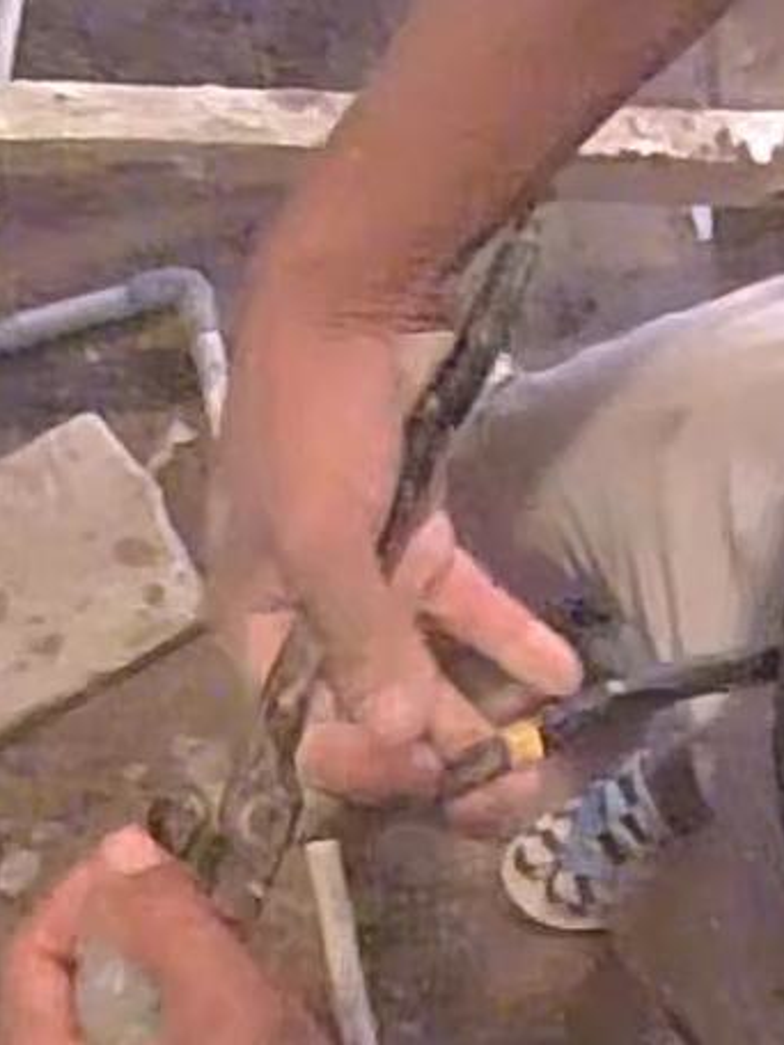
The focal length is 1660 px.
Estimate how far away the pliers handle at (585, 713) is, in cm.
48.7
